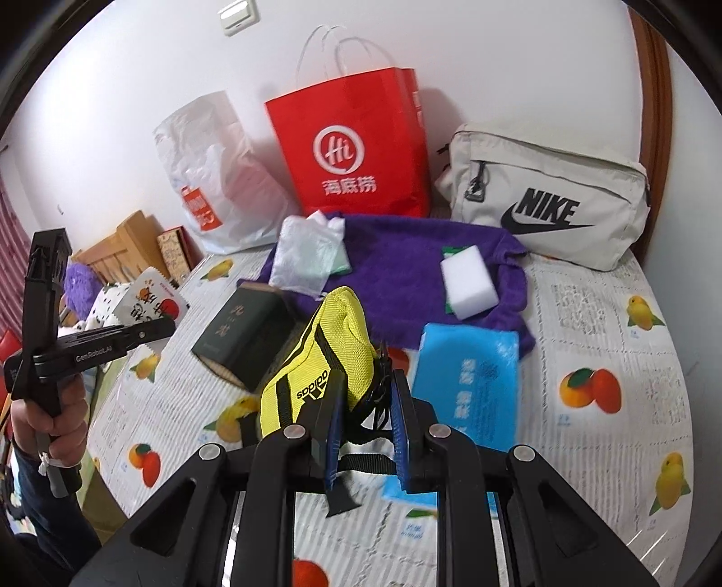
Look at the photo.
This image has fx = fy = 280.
which is nearer, the point at (x=462, y=352) or the point at (x=472, y=171)
Options: the point at (x=462, y=352) | the point at (x=472, y=171)
Answer:
the point at (x=462, y=352)
What distance is the point at (x=289, y=257) from the camera at?
Options: 38.5 cm | 21.8 cm
Answer:
38.5 cm
how far apart the point at (x=159, y=226) and the point at (x=381, y=465)
Options: 110.0 cm | 198.0 cm
Answer:
110.0 cm
